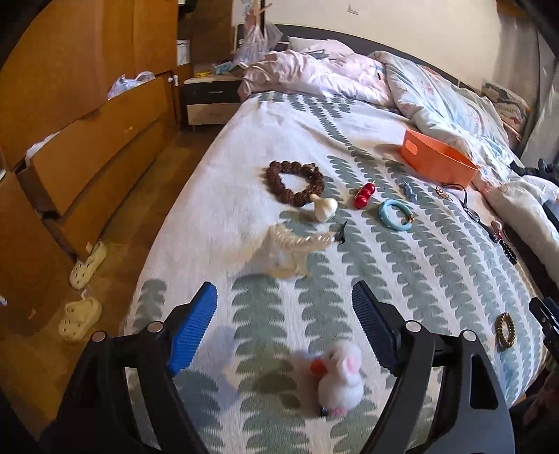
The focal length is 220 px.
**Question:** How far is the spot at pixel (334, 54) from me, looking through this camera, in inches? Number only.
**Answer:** 36.7

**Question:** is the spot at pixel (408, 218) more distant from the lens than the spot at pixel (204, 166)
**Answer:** no

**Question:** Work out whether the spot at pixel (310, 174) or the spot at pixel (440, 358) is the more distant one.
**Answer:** spot at pixel (310, 174)

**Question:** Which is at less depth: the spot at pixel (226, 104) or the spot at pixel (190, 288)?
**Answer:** spot at pixel (190, 288)

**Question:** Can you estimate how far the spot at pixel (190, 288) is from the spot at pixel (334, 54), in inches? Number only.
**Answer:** 53.7

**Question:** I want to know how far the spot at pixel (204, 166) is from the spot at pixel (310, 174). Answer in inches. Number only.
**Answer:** 7.9

